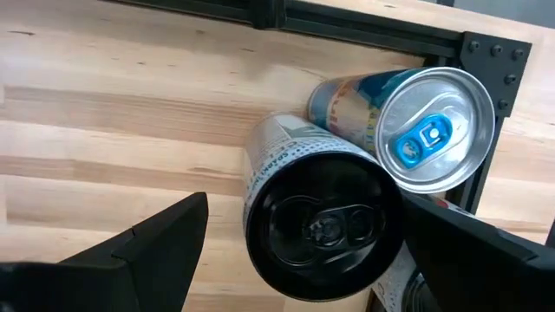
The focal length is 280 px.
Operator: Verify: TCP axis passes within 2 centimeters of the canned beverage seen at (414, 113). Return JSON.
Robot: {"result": false}
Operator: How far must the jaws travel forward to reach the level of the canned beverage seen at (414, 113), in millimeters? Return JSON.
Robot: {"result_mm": 14}
